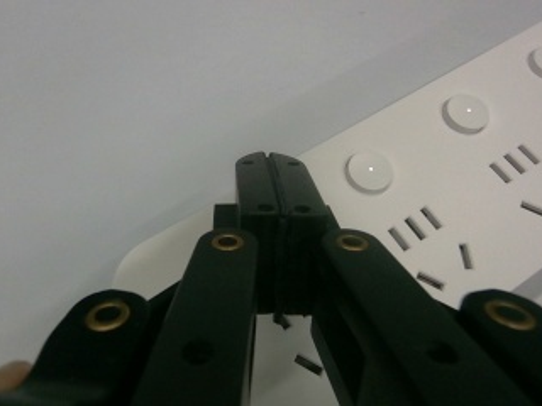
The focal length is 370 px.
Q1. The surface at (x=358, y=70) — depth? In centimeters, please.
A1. 18.2 cm.

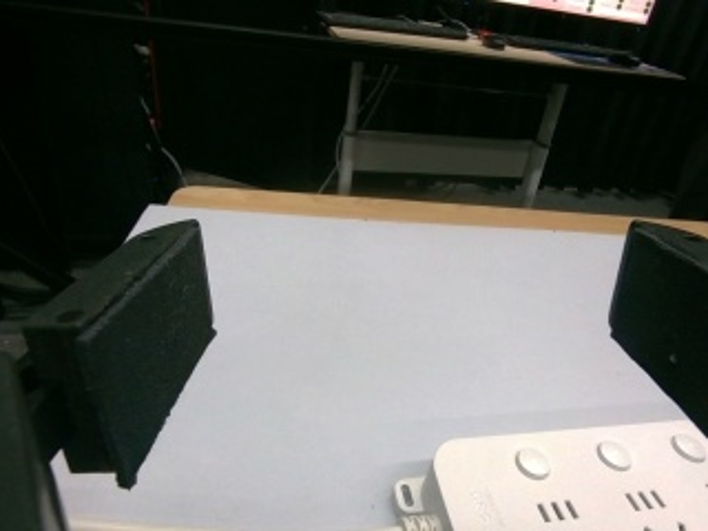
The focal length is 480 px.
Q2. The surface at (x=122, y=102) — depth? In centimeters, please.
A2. 132.1 cm.

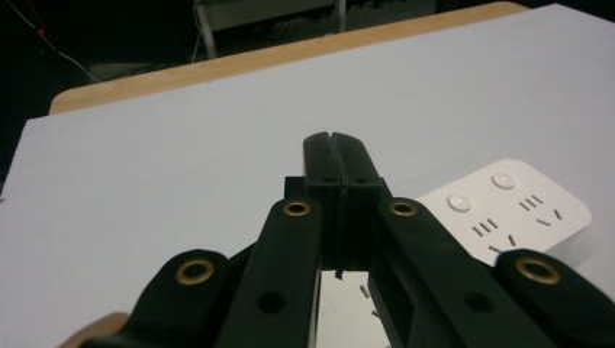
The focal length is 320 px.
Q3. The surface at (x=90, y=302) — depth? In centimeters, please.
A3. 20.1 cm.

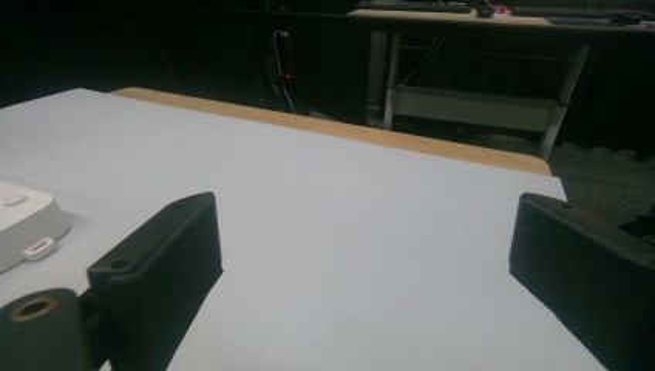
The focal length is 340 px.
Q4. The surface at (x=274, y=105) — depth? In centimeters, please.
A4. 205.4 cm.

